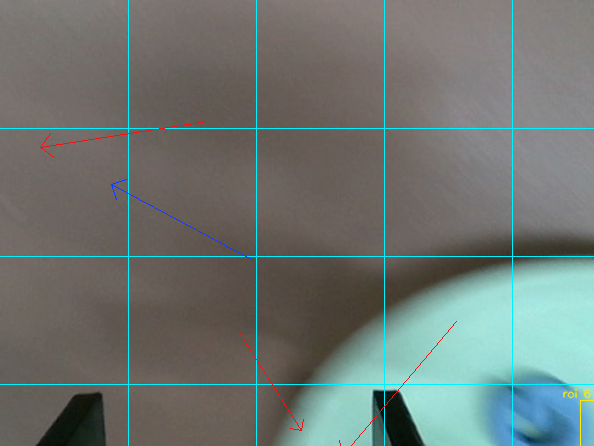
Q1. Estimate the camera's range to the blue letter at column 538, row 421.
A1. 195mm.

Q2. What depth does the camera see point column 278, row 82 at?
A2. 197mm.

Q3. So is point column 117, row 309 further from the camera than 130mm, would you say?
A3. Yes.

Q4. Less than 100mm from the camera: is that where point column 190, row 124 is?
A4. No.

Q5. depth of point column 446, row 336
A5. 192mm.

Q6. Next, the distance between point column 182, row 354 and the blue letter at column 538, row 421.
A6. 126mm.

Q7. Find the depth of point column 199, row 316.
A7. 216mm.

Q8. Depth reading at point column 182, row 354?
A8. 219mm.

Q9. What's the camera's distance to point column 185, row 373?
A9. 220mm.

